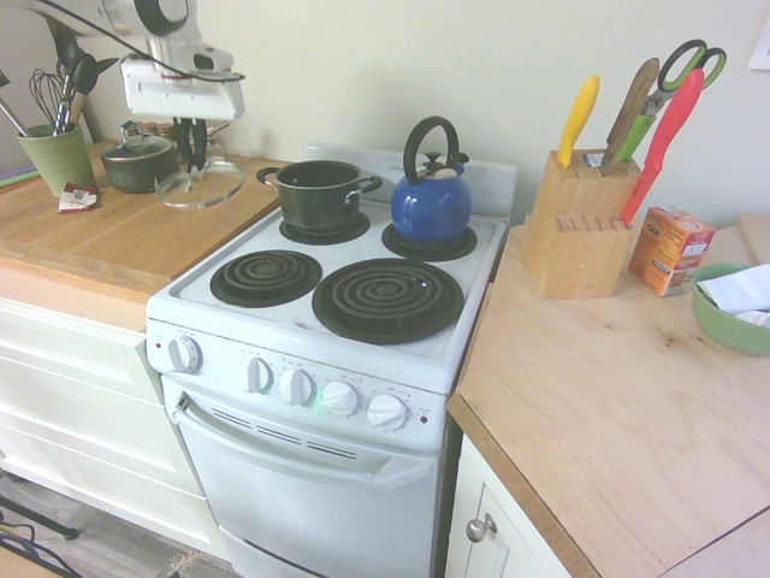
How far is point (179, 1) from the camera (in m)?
0.668
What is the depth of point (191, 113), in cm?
80.3
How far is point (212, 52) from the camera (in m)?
0.755
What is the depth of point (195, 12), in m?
0.738
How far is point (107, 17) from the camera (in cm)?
63.3
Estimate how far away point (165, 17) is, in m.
0.645
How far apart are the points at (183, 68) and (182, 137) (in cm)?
13.0
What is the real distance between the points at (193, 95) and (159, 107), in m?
0.069
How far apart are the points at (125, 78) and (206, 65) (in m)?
0.158
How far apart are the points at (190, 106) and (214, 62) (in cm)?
9.7
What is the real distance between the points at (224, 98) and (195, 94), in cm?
5.0
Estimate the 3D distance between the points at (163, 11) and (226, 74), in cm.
13.9
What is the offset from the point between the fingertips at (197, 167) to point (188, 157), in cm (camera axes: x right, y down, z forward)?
-0.9, -1.4, -2.1
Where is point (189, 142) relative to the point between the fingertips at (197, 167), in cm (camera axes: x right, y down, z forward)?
-0.1, -3.7, -3.5
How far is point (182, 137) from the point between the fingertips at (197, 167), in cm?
6.0
